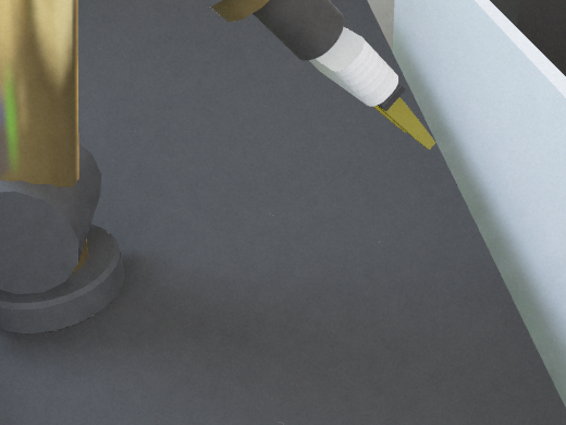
distance from camera to the spot at pixel (66, 203) = 60.1 centimetres
the spot at pixel (475, 174) to the spot at pixel (33, 221) straight line = 69.3 centimetres
greater camera distance (the spot at pixel (475, 174), the spot at pixel (71, 282)) = The spot at pixel (475, 174)
viewer distance to the spot at pixel (422, 293) = 66.9 centimetres
distance from camera to the spot at pixel (229, 289) = 68.4 centimetres
